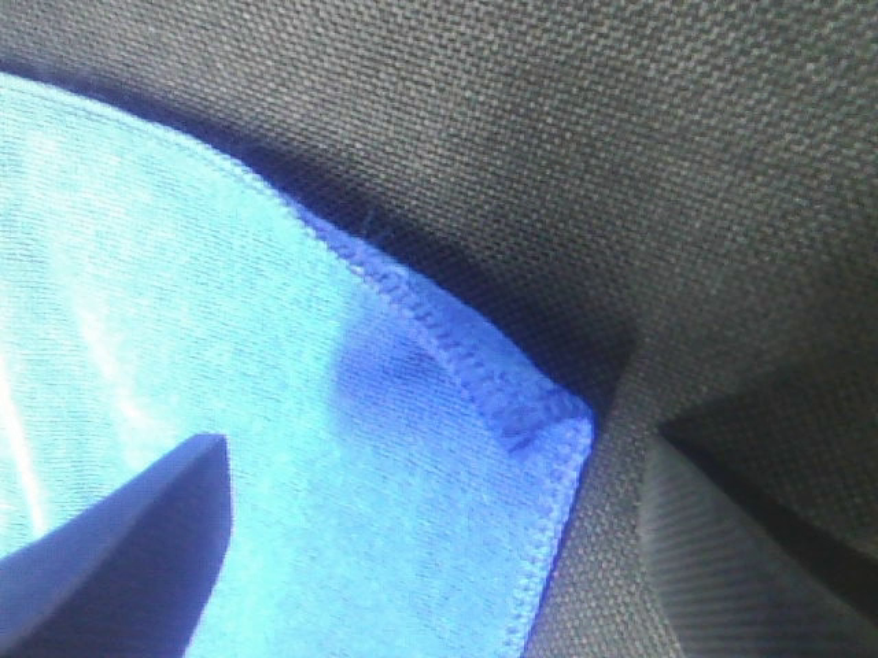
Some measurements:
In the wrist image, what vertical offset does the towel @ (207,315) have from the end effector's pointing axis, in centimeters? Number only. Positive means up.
2.0
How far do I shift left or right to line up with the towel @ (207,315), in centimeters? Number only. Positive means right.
-4.6
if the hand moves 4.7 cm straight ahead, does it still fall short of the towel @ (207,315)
nope
